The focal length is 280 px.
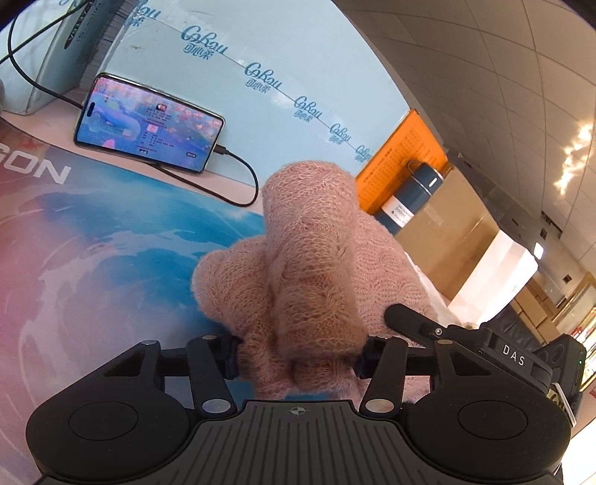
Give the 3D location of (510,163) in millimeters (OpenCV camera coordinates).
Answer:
(3374, -1489, 3298)

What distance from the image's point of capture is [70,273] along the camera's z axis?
0.367 ft

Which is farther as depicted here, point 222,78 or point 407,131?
point 407,131

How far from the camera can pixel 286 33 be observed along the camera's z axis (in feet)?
0.785

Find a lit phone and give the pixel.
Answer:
(148, 124)

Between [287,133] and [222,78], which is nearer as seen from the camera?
[222,78]

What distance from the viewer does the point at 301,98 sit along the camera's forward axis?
1.055 ft

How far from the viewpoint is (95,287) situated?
120 millimetres

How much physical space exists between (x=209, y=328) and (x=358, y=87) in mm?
381

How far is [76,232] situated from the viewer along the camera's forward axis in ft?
0.434

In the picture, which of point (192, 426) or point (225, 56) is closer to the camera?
point (192, 426)

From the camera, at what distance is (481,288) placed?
614mm

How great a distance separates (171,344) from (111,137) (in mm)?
214

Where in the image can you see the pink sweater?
[308, 269]

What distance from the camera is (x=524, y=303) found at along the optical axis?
157.7 centimetres

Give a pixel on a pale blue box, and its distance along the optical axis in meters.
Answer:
(260, 56), 0.249 meters

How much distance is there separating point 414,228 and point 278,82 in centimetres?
48.6

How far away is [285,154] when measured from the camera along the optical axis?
381mm

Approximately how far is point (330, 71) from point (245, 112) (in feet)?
0.423

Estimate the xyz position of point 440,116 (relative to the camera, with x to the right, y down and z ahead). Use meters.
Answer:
(2.654, -2.638, 4.275)
